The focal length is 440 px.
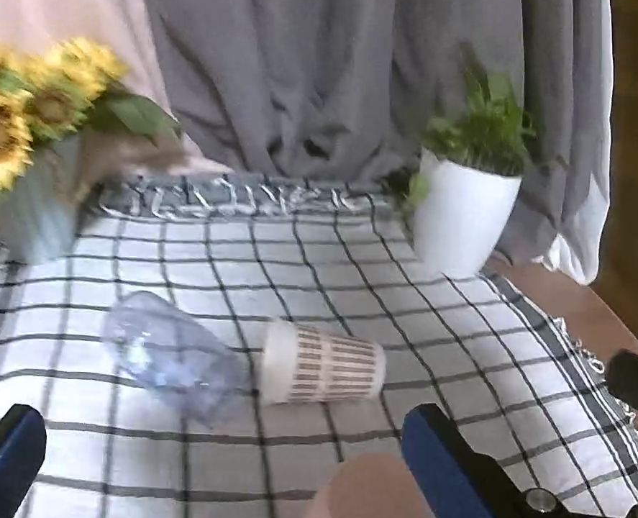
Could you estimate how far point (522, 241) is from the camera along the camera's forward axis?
2.143 ft

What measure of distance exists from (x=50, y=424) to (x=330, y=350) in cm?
23.9

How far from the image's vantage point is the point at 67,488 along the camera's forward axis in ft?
0.823

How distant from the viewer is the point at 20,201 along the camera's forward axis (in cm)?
41.9

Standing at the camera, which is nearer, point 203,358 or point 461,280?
point 203,358

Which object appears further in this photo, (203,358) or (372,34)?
(372,34)

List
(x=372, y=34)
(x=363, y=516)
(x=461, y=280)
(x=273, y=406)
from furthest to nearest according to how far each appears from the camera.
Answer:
(x=461, y=280), (x=372, y=34), (x=273, y=406), (x=363, y=516)

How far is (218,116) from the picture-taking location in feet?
2.072

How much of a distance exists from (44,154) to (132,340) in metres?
0.248

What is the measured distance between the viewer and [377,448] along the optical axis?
339mm

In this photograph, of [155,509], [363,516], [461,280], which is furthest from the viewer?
[461,280]

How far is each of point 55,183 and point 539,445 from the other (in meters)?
0.583

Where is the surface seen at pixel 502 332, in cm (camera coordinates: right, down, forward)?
(22.7, 8.4, 50.1)

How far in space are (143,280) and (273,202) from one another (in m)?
0.253

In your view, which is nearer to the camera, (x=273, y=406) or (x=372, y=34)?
(x=273, y=406)

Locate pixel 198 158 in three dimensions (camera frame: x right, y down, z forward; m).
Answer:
(-0.187, -0.161, 0.671)

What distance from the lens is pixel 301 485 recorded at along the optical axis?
11.81 inches

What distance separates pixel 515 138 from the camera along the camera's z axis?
49.9 centimetres

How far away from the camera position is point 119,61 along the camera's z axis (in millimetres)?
458

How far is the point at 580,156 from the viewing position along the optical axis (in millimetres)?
575

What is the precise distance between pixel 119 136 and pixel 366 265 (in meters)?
0.386

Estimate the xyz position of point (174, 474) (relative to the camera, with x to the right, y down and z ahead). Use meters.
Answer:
(-0.101, 0.160, 0.286)

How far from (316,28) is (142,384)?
506 mm
